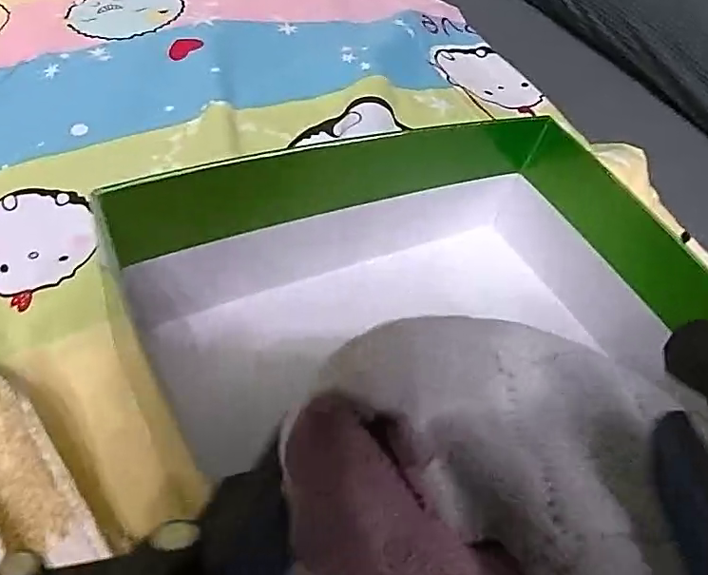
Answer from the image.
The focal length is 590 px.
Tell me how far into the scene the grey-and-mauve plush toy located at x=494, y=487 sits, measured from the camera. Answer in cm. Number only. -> 9.5
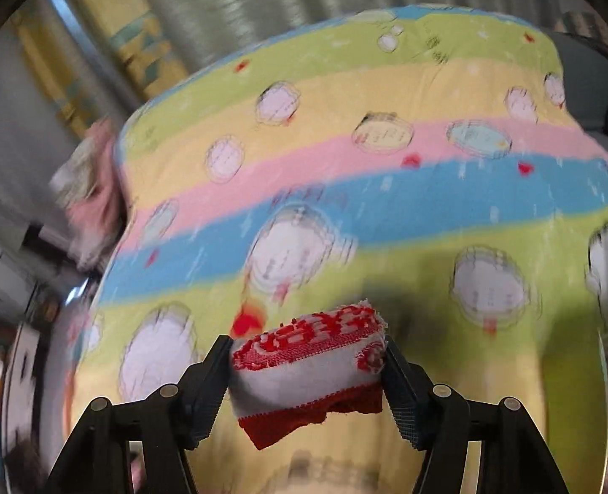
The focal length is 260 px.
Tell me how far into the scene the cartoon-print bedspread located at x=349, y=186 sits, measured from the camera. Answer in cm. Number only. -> 31.8
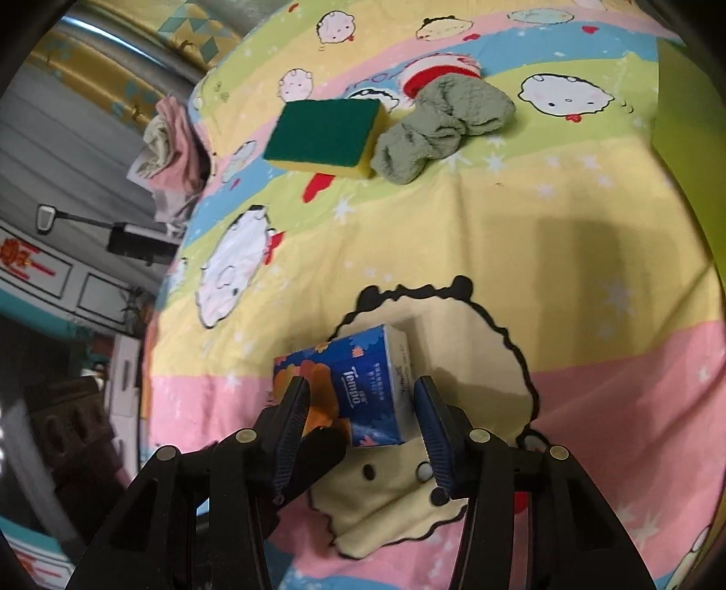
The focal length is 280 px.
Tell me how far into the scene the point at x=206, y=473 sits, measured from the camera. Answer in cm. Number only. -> 6.3
